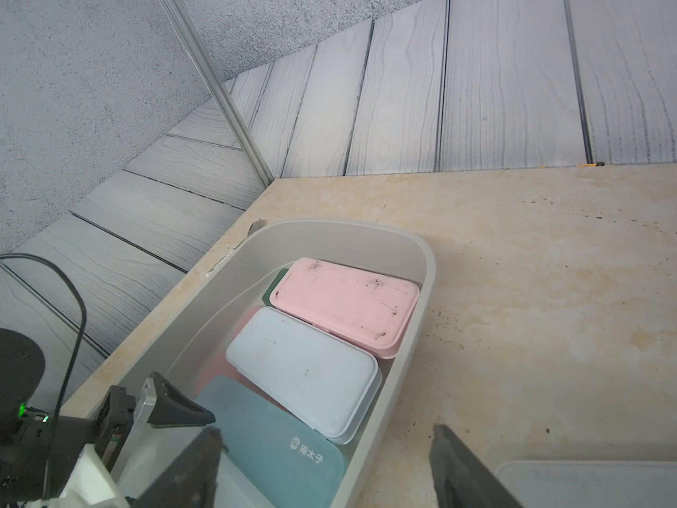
the teal case at (x=273, y=440) distance from viewpoint: 0.278 m
more remote of point (x=588, y=424) and point (x=35, y=231): point (x=35, y=231)
far object point (x=315, y=177) vs point (x=122, y=437): point (x=315, y=177)
